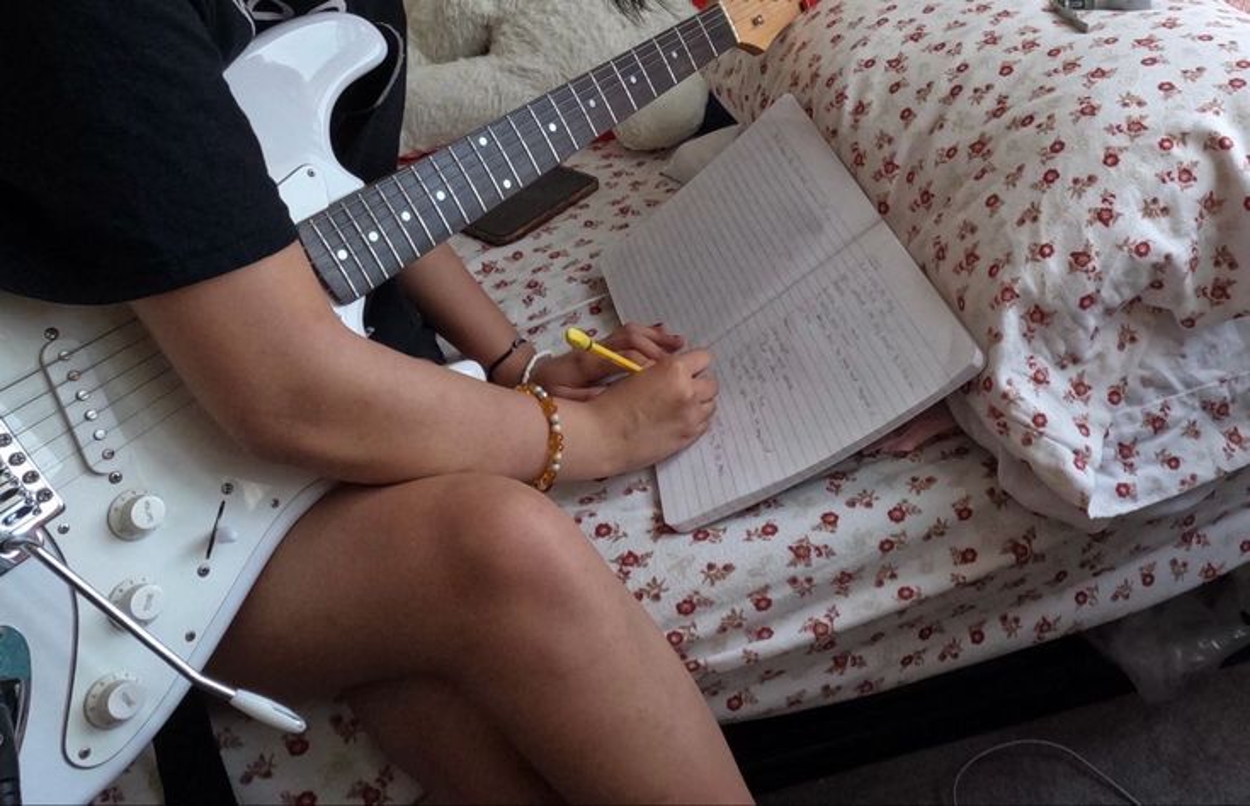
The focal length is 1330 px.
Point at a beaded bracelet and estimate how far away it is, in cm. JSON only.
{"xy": [551, 434], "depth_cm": 88.7}
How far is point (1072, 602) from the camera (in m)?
0.940
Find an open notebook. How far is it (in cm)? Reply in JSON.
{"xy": [784, 317], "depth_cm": 98.4}
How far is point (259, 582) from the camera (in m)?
0.819
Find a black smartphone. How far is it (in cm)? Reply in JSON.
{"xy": [533, 206], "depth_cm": 129.4}
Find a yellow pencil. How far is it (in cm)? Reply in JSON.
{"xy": [597, 349], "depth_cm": 97.9}
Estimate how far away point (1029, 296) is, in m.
0.850
